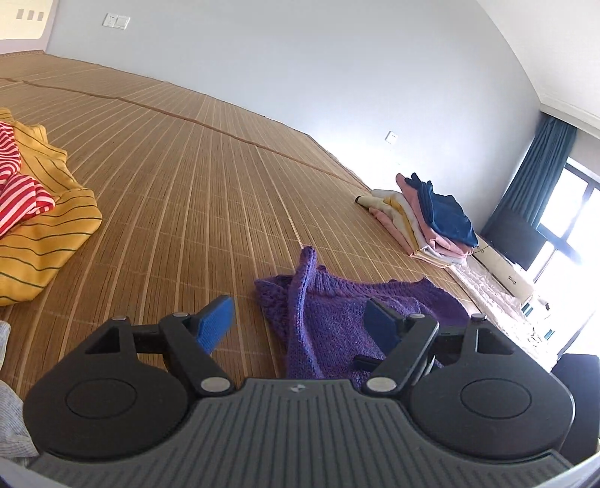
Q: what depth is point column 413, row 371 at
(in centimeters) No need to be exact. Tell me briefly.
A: Point column 413, row 371 lies at roughly 6 cm from the camera.
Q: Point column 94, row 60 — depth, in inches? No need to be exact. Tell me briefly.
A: In this image, the depth of point column 94, row 60 is roughly 43 in.
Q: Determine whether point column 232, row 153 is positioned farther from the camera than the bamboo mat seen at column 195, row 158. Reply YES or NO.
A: YES
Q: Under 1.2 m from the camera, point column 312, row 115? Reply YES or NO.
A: NO
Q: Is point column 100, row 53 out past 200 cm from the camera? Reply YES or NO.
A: NO
